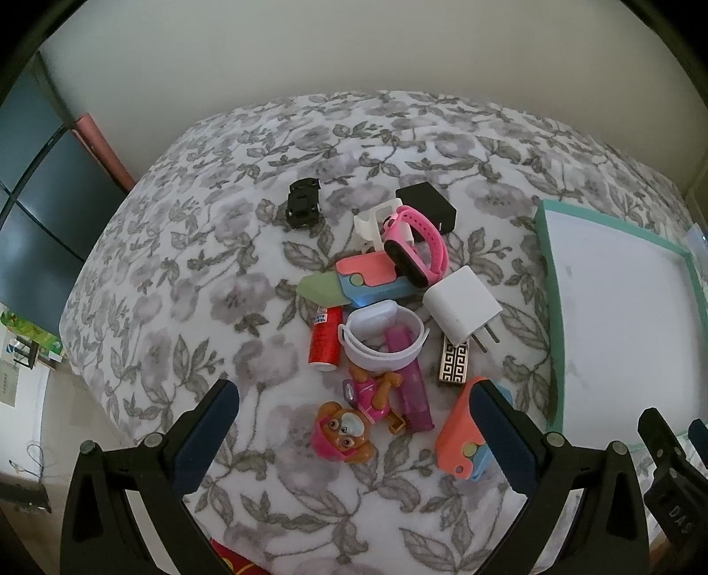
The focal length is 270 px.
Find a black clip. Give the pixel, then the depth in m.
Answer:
[303, 203], 0.261 m

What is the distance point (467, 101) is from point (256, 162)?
378 mm

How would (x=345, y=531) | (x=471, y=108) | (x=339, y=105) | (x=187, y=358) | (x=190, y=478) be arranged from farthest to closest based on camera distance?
1. (x=339, y=105)
2. (x=471, y=108)
3. (x=187, y=358)
4. (x=345, y=531)
5. (x=190, y=478)

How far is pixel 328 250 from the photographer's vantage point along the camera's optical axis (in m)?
0.26

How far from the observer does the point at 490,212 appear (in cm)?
24.5

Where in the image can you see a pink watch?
(418,247)

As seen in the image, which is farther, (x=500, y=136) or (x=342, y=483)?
(x=500, y=136)

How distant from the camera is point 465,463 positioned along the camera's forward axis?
144mm

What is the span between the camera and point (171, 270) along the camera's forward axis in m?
0.30

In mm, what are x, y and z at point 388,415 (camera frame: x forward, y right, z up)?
(178, 24, -77)

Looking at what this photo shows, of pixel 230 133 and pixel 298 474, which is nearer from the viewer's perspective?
pixel 298 474

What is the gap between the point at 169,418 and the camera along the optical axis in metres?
0.21

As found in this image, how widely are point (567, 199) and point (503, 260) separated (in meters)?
0.15

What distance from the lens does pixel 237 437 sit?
0.647 ft

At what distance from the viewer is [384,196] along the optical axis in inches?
10.95

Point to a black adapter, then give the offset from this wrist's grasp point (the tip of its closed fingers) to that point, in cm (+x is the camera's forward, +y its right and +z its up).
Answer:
(427, 205), offset (9.6, 6.6, 12.3)

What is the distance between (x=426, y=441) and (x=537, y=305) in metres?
0.15

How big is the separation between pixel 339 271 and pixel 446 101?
40.2cm

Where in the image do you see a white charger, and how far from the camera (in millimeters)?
(463,309), 168 millimeters

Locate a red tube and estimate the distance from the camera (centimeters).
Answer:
(326, 338), 20.1 centimeters

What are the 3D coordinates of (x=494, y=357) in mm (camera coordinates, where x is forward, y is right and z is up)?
(189, 110, -42)

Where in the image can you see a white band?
[380,340]

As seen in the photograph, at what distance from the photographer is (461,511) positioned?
0.14m
